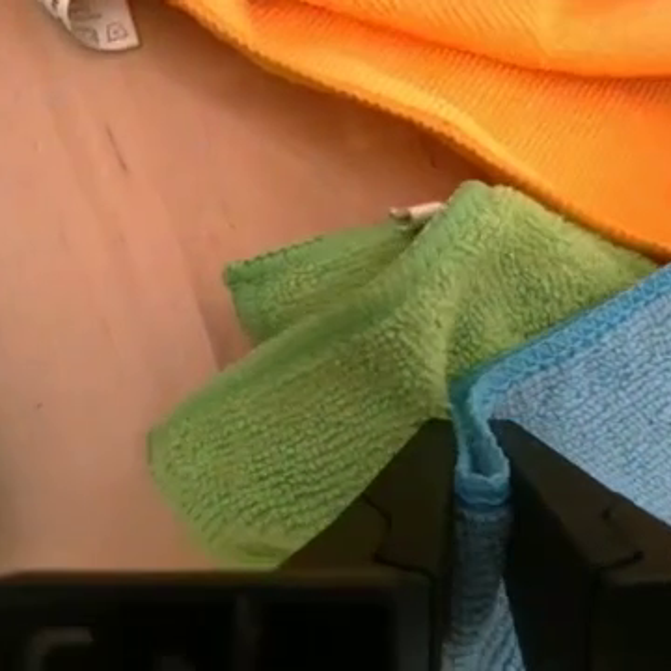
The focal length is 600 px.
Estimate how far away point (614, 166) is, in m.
0.151
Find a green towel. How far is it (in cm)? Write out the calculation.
Position in the image: (381, 306)
Edges: (161, 489), (528, 199)
Size in the image = sqrt((528 - 161)**2 + (489 - 199)**2) = 468 px
Real size ~ 9.0 cm
Distance from the camera = focal length * real size / size in the image = 600 * 9.0 / 468 = 11.5 cm
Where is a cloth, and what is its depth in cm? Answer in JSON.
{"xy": [645, 109], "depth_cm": 15.7}
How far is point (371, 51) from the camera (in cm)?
14.2
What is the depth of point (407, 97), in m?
0.133
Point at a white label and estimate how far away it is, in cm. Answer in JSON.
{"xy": [116, 34], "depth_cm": 14.1}
